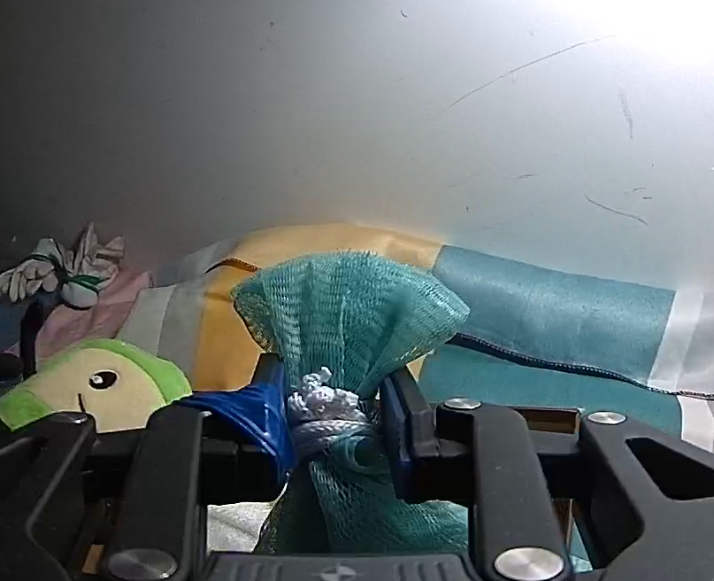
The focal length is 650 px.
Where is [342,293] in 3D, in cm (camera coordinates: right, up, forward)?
(-0.3, -0.1, 14.4)

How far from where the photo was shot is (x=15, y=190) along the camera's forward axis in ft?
3.134

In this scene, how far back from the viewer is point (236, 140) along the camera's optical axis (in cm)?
70.7

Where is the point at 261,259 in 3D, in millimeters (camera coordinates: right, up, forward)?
(-98, 32, 674)

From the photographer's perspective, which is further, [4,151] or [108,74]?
[4,151]

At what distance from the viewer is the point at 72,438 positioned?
86 millimetres

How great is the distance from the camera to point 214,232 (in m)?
0.798

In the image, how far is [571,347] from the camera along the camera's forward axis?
1.878 feet

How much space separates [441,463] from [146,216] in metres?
0.807

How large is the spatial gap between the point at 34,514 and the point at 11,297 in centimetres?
93.1

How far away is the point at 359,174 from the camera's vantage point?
0.664 m

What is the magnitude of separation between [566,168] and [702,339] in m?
0.200

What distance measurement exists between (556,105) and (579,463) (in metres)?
0.503

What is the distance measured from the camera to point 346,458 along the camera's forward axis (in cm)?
12.6

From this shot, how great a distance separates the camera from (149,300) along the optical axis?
0.661 meters

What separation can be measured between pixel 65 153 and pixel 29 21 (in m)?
0.194

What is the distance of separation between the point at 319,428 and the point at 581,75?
479 mm

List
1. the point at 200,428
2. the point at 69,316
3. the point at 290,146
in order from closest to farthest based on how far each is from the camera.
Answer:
1. the point at 200,428
2. the point at 290,146
3. the point at 69,316

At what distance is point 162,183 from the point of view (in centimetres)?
79.5

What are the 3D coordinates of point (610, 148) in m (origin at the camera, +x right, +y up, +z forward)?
(0.221, 0.119, 0.536)

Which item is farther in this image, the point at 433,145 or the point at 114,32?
the point at 114,32

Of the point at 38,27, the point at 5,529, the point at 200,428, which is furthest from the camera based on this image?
the point at 38,27

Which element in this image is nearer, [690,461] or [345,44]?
[690,461]
